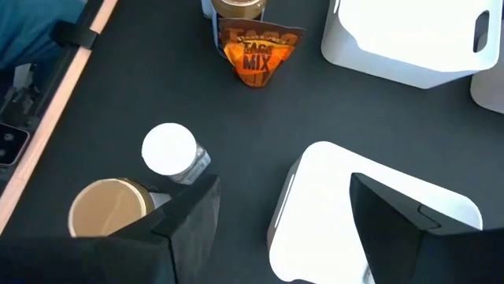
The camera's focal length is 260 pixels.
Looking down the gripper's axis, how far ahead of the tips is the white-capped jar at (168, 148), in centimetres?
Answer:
Roughly 10.0 centimetres.
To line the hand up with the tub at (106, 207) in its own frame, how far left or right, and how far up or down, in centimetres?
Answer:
The sideways and vertical offset from the gripper's axis to the tub at (106, 207) is 12.0 centimetres to the left and 5.6 centimetres down.
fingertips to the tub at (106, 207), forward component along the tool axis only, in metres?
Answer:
0.066 metres ahead.
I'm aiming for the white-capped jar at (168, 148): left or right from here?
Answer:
That's left.
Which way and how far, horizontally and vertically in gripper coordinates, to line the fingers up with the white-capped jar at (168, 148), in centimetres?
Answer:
It's 8.1 centimetres to the left and 2.2 centimetres down in the gripper's frame.
